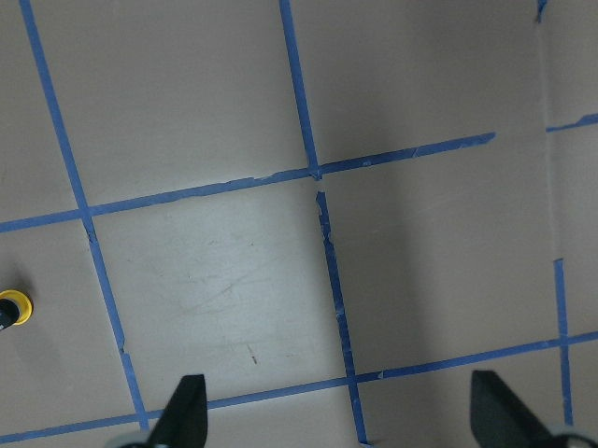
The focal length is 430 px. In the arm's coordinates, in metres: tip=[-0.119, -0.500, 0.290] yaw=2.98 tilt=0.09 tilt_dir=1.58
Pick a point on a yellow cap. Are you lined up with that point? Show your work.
Yellow cap: at (25, 307)
Where the gripper would land: (308, 224)
Gap right in the image ≈ -0.302 m
Gap up in the image ≈ -0.084 m
Image right, in the arm's axes = (cos(yaw), sin(yaw)) = (cos(2.98), sin(2.98)) = (-0.987, 0.161)
Image up, in the arm's axes = (-sin(yaw), cos(yaw)) = (-0.161, -0.987)
Move = gap right · image right + gap up · image up = -0.302 · (-0.987, 0.161) + (-0.084) · (-0.161, -0.987) = (0.312, 0.034) m
New position = tip + move = (-0.119, -0.500) + (0.312, 0.034) = (0.193, -0.466) m
Distance to move = √(0.312² + 0.034²) = 0.314 m
Lined up (within 0.02 m)? 0.314 ≥ 0.02, so no
